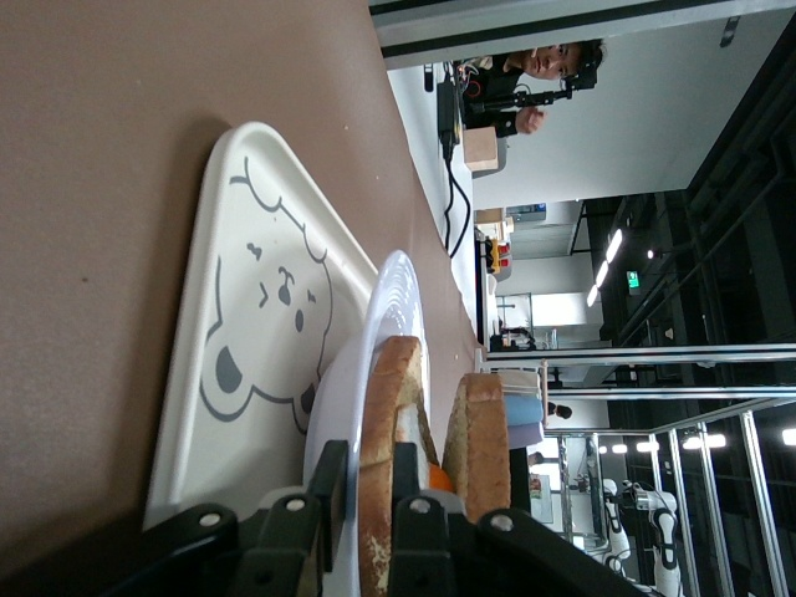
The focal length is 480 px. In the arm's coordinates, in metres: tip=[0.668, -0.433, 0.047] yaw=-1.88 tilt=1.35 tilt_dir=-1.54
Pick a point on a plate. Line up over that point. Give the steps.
Plate: at (393, 310)
Going straight down, the gripper lands at: (241, 484)
Offset right in the picture ≈ 0.070 m
Offset up in the picture ≈ 0.078 m
Picture right, in the arm's axes = (cos(yaw), sin(yaw)) = (cos(-1.88), sin(-1.88)) = (-0.304, -0.953)
Picture up, in the arm's axes = (-sin(yaw), cos(yaw)) = (0.953, -0.304)
Move = offset right × picture right + offset up × picture up = 0.070 × (-0.304, -0.953) + 0.078 × (0.953, -0.304) = (0.053, -0.090) m
New position = tip + move = (0.668, -0.433) + (0.053, -0.090) = (0.721, -0.523) m
Length of the move = √(0.053² + (-0.090)²) = 0.104 m
Lined up before the move (within 0.02 m)? 0.104 ≥ 0.02, so no
